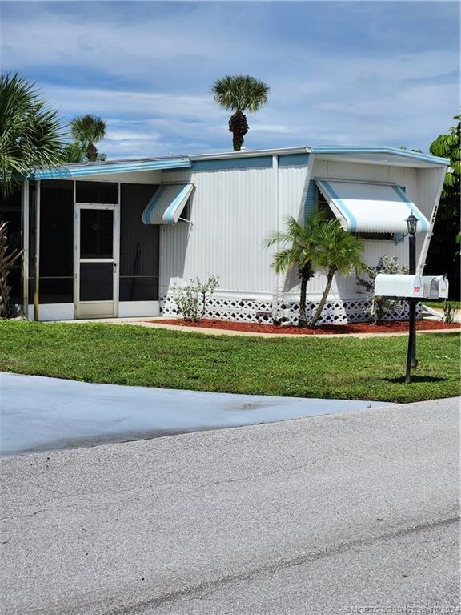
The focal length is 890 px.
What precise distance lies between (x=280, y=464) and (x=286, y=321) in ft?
32.4

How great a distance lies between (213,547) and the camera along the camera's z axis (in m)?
5.24

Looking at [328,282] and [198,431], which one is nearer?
[198,431]

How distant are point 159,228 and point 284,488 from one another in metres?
13.0

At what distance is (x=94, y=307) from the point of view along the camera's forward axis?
17.8 metres

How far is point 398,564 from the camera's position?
504 cm

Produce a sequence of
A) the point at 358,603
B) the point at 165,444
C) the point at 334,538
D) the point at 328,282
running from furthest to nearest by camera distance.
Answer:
the point at 328,282 → the point at 165,444 → the point at 334,538 → the point at 358,603

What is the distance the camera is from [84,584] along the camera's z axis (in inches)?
184

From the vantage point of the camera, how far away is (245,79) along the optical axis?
1462 inches

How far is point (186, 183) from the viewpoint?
1834 centimetres

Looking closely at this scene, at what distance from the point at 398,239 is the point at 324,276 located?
2011mm

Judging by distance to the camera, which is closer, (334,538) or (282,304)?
(334,538)

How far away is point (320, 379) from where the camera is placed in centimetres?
1098

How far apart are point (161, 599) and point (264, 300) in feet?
41.7

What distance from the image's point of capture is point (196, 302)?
17766mm

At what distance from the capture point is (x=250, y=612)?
14.3 feet

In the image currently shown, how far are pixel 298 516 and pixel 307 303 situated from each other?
450 inches

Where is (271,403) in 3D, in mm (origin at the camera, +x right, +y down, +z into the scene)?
(444, 1031, 9641)

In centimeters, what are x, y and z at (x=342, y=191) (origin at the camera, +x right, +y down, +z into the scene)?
(214, -220, 1702)

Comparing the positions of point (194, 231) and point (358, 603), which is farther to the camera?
point (194, 231)

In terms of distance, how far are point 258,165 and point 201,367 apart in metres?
6.46

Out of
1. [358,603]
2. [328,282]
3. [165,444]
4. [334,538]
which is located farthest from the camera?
[328,282]

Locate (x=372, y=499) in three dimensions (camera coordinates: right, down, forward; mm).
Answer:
(995, 1342, 6262)
